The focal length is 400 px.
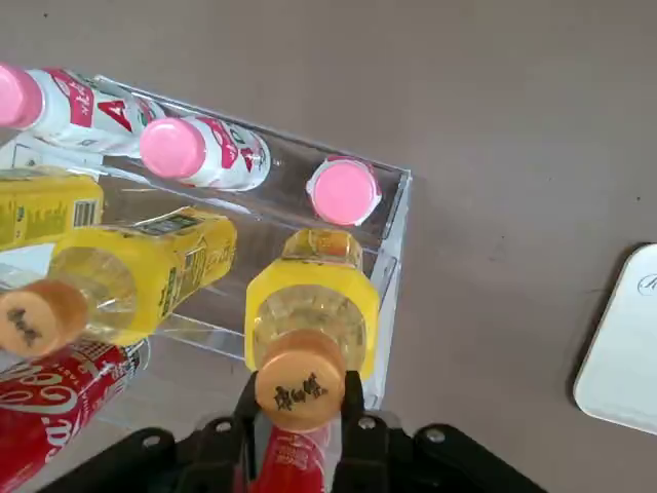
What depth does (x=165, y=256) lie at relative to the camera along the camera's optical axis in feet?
0.749

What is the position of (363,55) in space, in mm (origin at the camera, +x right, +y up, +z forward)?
(37, 210, 432)

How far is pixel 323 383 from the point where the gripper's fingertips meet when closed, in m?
0.029

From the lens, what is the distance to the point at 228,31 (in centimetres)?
43.3

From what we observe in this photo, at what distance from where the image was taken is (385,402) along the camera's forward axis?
498 millimetres

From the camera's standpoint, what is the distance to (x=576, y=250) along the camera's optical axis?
45.7 centimetres

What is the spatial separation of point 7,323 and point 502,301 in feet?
1.507

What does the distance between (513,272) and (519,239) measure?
0.039m

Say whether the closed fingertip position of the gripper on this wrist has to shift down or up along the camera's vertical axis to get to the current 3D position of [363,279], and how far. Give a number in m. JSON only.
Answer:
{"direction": "up", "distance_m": 0.039}

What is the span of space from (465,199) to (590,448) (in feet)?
1.170

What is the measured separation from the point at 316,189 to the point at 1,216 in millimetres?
210

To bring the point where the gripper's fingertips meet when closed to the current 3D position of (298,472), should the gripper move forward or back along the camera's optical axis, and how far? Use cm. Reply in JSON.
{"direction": "forward", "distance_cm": 6.1}

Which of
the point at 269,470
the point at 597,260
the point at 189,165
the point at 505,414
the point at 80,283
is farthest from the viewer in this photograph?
the point at 505,414

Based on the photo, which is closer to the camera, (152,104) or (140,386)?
(152,104)

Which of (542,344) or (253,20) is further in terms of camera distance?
(542,344)

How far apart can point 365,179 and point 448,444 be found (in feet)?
0.622

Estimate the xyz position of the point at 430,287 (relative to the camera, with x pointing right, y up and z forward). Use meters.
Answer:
(0.120, -0.046, 0.471)

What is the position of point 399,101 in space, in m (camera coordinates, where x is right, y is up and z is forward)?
(0.077, 0.163, 0.438)

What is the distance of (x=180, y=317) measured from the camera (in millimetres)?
300

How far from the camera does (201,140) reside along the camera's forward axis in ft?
0.894

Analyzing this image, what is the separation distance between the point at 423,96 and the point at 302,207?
183mm

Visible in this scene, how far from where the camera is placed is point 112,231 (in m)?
0.212

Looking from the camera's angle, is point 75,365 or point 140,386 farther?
point 140,386

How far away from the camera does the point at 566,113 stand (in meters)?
0.433

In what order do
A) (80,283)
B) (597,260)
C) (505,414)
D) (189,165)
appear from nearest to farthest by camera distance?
(80,283) < (189,165) < (597,260) < (505,414)

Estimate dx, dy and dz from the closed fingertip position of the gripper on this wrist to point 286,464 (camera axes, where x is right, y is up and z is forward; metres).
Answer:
(-0.015, -0.065, 0.063)

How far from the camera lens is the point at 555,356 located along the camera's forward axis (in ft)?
1.574
